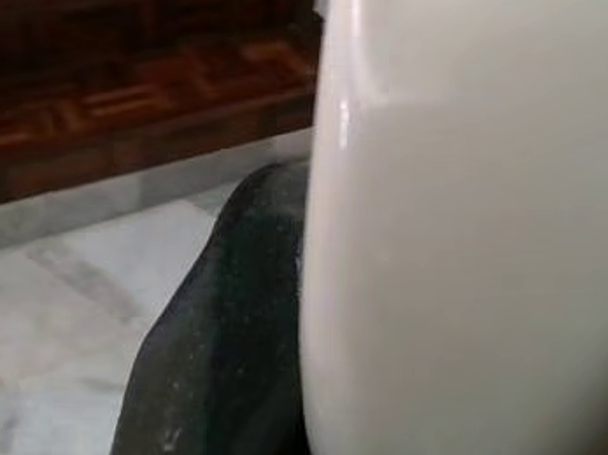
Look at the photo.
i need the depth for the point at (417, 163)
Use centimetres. about 5.6 cm
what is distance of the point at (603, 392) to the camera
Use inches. about 2.5 in
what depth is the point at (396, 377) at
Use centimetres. about 6.6 cm
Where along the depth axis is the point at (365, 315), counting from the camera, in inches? about 2.5 in
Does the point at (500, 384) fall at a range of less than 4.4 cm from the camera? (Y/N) N
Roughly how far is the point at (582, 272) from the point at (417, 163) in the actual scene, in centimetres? about 1.5 cm
